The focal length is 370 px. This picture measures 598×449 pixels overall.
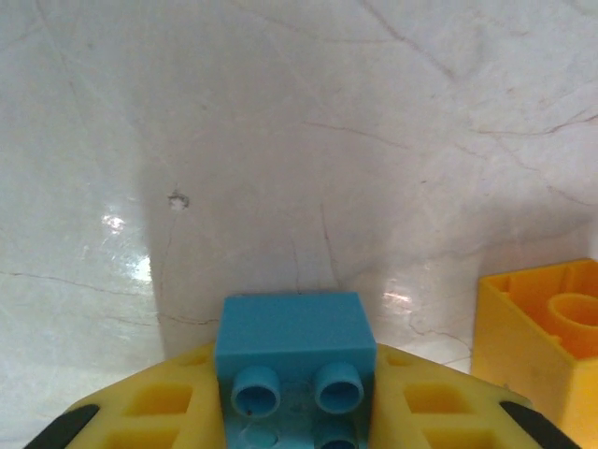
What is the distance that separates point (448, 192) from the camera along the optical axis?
0.278 ft

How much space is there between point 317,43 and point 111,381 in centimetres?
9.5

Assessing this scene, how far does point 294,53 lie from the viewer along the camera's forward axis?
7.0 cm

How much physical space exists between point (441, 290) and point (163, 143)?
2.99 inches

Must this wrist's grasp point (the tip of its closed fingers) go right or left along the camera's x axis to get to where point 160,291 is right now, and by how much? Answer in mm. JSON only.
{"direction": "left", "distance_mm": 32}

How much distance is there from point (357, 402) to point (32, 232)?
0.076 meters

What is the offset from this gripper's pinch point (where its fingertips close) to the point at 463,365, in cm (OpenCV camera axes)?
(4.9, 0.6, 1.4)

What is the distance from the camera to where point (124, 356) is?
0.305 ft

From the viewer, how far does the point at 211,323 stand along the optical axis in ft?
0.300

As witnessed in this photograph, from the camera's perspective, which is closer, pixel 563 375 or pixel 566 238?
pixel 563 375

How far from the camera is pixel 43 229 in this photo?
0.078 m

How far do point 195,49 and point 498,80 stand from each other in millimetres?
62

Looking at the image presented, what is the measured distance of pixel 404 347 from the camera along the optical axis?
0.101 m

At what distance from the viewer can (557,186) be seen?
87 millimetres

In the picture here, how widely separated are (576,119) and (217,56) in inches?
3.12

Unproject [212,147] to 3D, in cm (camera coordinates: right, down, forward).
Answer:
(-1.7, -1.6, 7.5)

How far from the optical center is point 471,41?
0.238 feet

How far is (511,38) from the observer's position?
0.240ft

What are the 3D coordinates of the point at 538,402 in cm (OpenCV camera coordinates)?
(5.2, 3.8, 7.8)

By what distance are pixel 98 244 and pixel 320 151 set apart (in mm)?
53

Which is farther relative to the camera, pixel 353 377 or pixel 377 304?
pixel 377 304

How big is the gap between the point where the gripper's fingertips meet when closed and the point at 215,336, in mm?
22

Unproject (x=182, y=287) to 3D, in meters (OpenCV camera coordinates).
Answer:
(-0.026, 0.015, 0.087)
